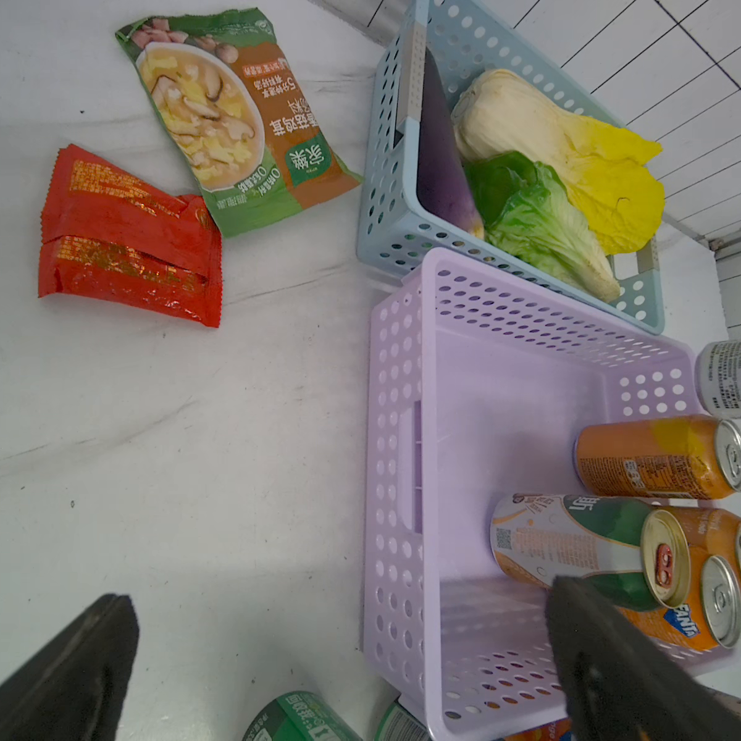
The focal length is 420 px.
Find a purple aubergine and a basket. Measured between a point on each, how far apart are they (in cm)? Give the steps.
Purple aubergine: pixel (443, 189), depth ≈ 31.5 cm
Basket: pixel (501, 364), depth ≈ 38.7 cm
Gap in the image plane ≈ 14.5 cm
Depth gap = 38.7 - 31.5 = 7.2 cm
Straight-line distance = sqrt(gap in the image plane^2 + depth gap^2) = sqrt(14.5^2 + 7.2^2) = 16.2 cm
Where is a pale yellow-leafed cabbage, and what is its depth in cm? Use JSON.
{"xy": [504, 117], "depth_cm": 34.2}
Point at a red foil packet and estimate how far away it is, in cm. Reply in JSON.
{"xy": [130, 240], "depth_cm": 23.2}
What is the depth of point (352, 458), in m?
0.30
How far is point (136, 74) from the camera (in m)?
0.28
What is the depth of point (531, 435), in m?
0.39
